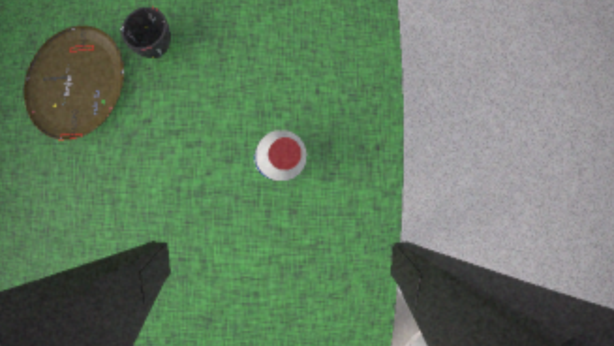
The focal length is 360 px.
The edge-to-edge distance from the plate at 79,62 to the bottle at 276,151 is 0.182 metres.
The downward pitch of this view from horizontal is 80°.
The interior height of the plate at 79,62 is 0.010 metres.
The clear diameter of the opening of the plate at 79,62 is 0.150 metres.
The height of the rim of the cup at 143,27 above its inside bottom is 0.052 metres.
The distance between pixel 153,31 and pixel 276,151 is 0.245 metres.
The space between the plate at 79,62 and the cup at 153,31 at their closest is 0.019 metres.
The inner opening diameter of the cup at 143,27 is 0.049 metres.
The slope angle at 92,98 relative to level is 0°.
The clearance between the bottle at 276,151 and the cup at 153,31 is 0.160 metres.
